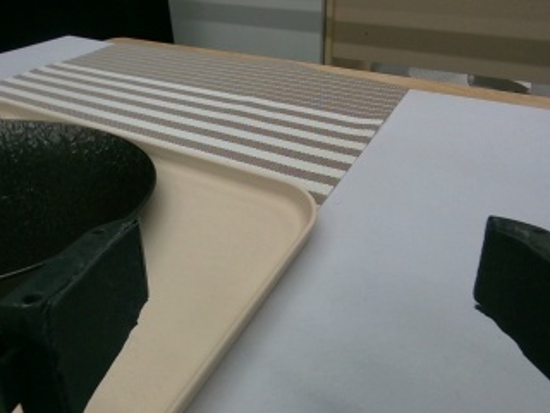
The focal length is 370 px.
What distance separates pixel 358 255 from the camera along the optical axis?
20.4cm

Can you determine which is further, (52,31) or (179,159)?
(52,31)

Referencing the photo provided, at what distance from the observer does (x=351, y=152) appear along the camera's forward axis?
29.1 centimetres

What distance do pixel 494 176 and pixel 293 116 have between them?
17.4cm

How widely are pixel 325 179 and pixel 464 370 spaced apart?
147 mm

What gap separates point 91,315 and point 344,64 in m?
1.606

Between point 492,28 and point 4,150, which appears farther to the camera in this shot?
point 492,28

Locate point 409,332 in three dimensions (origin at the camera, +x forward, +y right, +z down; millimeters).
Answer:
(164, 60, 56)

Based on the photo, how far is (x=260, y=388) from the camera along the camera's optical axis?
0.147 m

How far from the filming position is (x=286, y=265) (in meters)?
0.186

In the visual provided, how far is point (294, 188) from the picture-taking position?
233 millimetres

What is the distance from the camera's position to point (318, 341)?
0.163 meters

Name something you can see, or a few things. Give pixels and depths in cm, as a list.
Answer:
- plate (9, 198): 24.2 cm
- striped grey-and-white placemat (241, 104): 37.3 cm

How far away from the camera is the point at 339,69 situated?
19.21 inches

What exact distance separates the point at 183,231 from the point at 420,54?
4.487 ft

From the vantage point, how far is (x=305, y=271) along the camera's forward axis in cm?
19.6

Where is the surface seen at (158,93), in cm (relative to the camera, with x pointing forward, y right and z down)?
(40.3, -12.5, -12.2)

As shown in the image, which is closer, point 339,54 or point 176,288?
point 176,288
